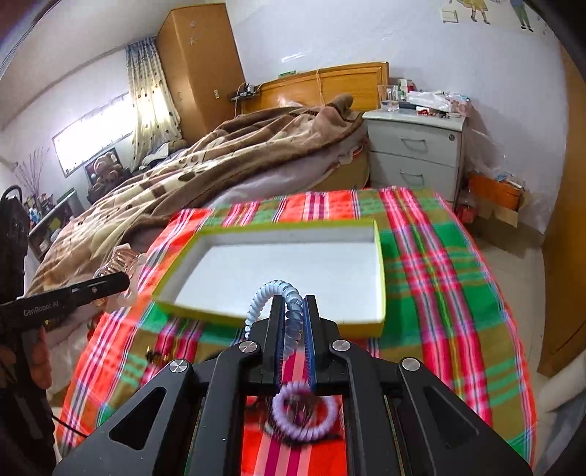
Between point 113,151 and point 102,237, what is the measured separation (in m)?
1.873

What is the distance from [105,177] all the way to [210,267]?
7.355 feet

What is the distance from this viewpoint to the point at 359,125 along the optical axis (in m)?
0.797

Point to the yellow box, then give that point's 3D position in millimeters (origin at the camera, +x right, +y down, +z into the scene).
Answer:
[381,271], at (90, 25, 213)

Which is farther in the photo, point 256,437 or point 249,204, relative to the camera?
point 249,204

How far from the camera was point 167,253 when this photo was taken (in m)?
0.380

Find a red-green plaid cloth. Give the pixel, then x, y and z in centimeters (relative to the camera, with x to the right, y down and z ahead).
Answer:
(440,278), at (17.2, 3.8, 21.9)

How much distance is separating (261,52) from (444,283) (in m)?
2.164

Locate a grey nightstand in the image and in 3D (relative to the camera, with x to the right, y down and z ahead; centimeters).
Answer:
[414,147], at (46.1, -37.1, 69.6)

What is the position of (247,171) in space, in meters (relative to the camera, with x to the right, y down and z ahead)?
(-0.131, -0.221, 0.641)

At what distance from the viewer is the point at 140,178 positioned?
1269mm

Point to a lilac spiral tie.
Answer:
(304,417)

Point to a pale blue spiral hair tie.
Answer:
[274, 290]

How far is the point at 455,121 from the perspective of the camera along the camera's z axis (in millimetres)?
562

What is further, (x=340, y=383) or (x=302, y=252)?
(x=302, y=252)

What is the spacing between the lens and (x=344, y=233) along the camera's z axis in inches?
11.76

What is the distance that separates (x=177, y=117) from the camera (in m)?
2.016

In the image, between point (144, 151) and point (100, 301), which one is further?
point (144, 151)

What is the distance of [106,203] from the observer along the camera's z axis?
39.92 inches

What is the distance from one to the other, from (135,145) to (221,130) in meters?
1.328

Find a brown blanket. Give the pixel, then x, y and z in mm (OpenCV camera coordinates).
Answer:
[220,165], at (-223, -254, 655)

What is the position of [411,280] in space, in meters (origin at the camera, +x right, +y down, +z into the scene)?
(0.137, 0.040, 0.231)

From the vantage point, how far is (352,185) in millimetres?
895
